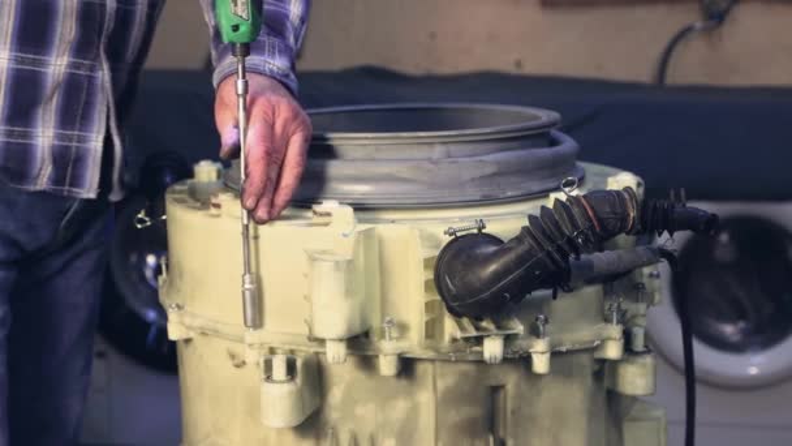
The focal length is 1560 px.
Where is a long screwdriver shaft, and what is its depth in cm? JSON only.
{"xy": [246, 266], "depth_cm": 161.7}
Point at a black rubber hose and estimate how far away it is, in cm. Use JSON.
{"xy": [550, 248], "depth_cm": 152.1}
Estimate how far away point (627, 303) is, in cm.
171.8
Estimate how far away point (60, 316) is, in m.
1.94
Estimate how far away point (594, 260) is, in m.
1.61
